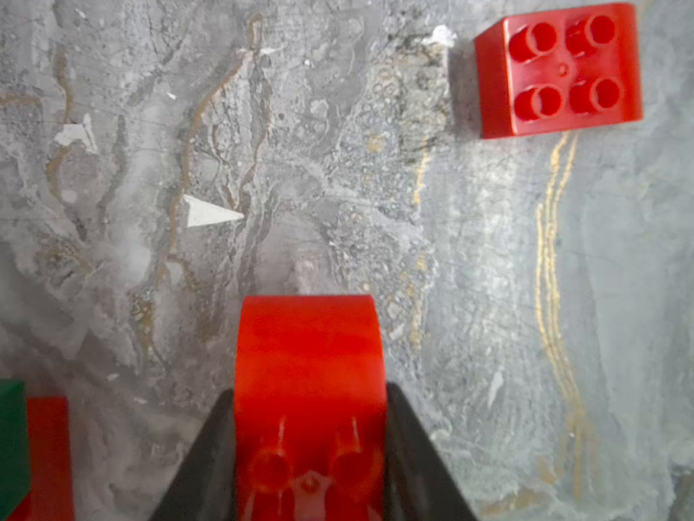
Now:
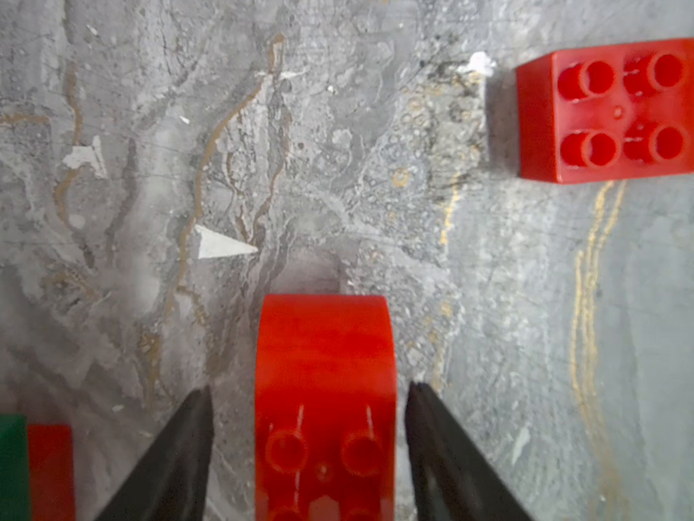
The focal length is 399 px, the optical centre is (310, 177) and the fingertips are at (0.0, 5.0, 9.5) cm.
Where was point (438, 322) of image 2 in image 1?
[415, 276]
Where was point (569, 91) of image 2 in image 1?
[519, 52]
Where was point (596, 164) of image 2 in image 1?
[545, 115]
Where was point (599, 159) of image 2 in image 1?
[547, 110]
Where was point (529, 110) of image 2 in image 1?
[486, 74]
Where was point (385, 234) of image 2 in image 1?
[362, 196]
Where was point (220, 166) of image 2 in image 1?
[206, 138]
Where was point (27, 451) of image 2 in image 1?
[26, 418]
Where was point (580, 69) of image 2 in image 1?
[526, 31]
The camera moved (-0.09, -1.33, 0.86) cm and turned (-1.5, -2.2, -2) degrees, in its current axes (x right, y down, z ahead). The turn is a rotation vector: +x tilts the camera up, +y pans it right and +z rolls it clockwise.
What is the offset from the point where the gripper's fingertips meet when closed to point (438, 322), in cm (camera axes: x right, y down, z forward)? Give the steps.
Same point in image 1: (415, 276)
Lens distortion: small
With the camera's turn undone = (415, 276) rotated by (1.5, 2.2, 2) degrees = (427, 270)
Disparity in y = 270 - 322 = -52 px
Pixels from centre = 270 - 177 = 93 px
Depth = (focal length * move down - pixels from centre * move ahead) / disparity = (399 * (-1.33) - 93 * 0.86) / (-52) = (-530.67 - 79.98) / (-52) = -610.65 / (-52) = 11.7 cm
Right of the camera ≈ 3.8 cm
Down from the camera ≈ 4.0 cm
Offset = (right, down, depth) - fingertips = (3.8, 4.0, 11.7) - (0.0, 5.0, 9.5) = (3.8, -1.0, 2.2) cm
Between the fingers? no
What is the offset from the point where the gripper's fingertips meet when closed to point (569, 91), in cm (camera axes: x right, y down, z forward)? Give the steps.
Same point in image 1: (519, 52)
Lens distortion: small, but non-square pixels can throw off triangulation
Depth by eye ≈ 10.0 cm
Right of the camera ≈ 6.5 cm
Down from the camera ≈ -2.0 cm
Offset = (right, down, depth) - fingertips = (6.5, -2.0, 10.0) - (0.0, 5.0, 9.5) = (6.5, -7.0, 0.5) cm
Between the fingers? no
